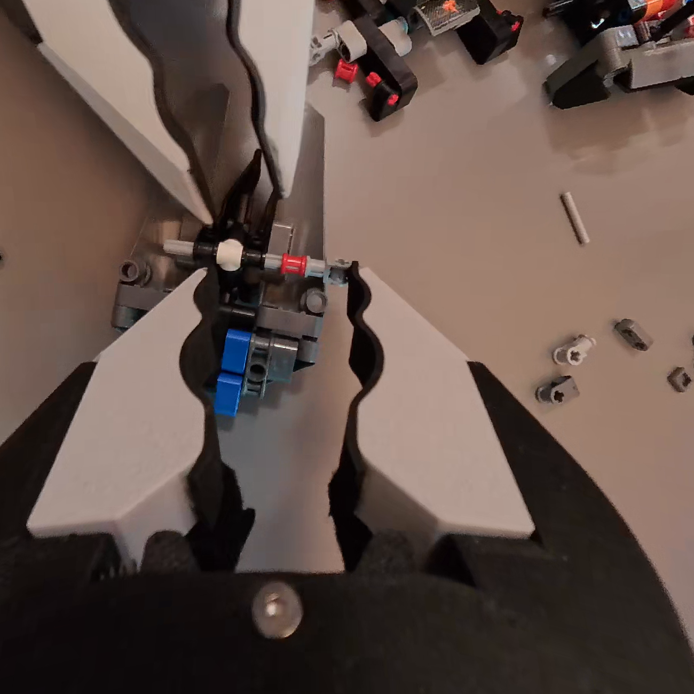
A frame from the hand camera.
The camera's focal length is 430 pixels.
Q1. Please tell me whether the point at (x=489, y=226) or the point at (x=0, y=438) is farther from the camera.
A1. Looks like the point at (x=489, y=226).

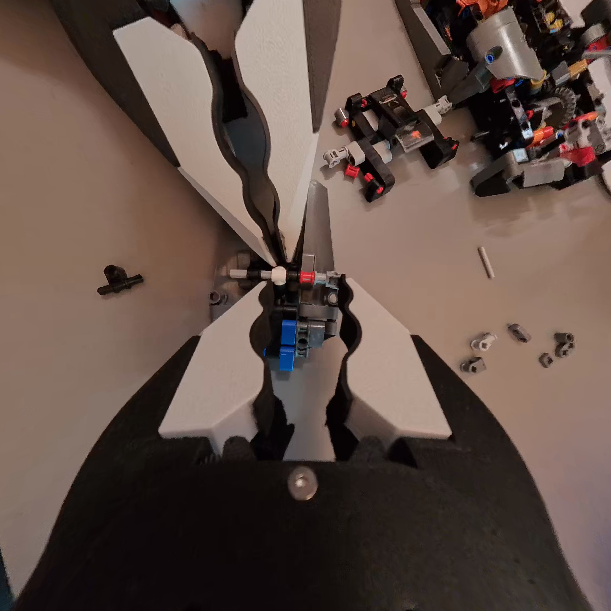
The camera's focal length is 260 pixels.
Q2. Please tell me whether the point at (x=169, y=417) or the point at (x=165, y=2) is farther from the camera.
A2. Looks like the point at (x=165, y=2).

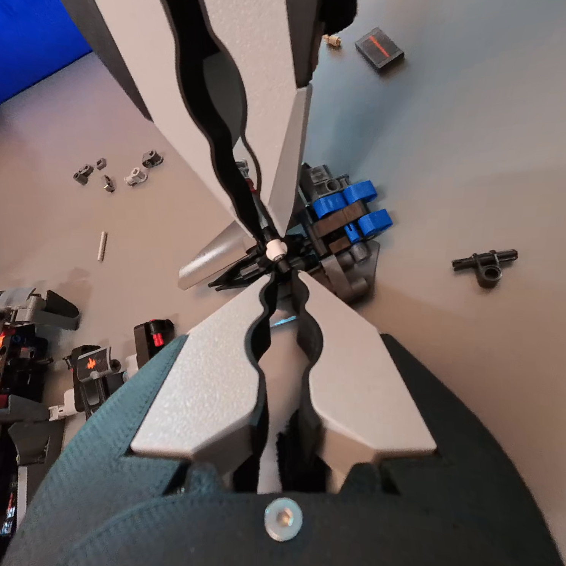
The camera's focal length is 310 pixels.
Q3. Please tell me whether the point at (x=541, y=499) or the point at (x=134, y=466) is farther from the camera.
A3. Looks like the point at (x=541, y=499).

